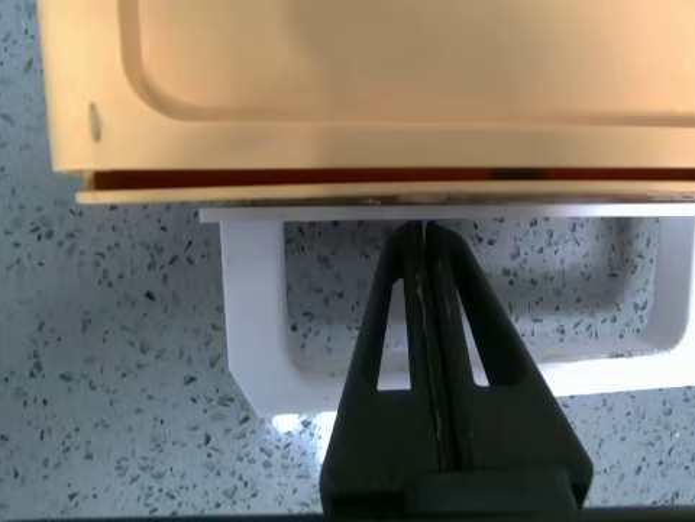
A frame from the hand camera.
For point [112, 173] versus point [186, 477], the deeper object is point [186, 477].
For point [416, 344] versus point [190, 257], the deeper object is point [190, 257].
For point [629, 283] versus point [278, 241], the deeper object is point [629, 283].
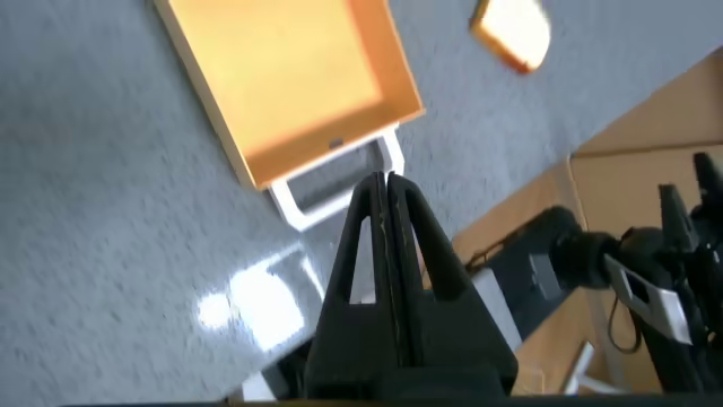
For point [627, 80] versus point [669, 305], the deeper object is point [627, 80].
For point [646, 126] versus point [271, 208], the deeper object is point [646, 126].
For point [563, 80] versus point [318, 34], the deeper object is point [563, 80].
